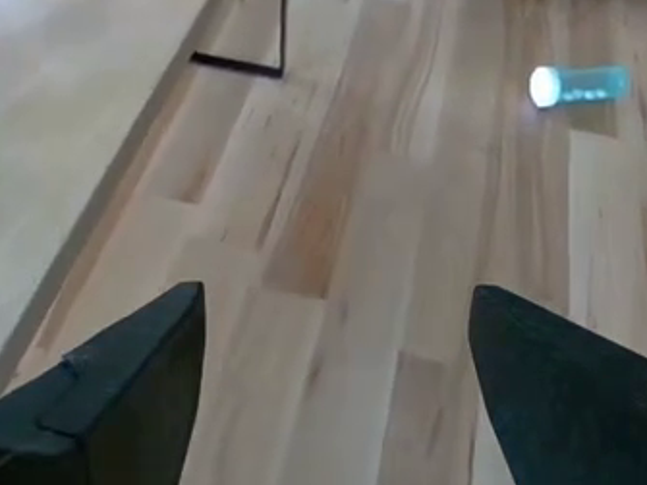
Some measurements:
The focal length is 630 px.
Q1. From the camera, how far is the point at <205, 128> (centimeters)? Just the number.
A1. 42.3

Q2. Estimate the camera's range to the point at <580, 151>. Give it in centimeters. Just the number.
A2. 42.8

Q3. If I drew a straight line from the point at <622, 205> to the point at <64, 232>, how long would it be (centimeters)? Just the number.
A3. 34.4

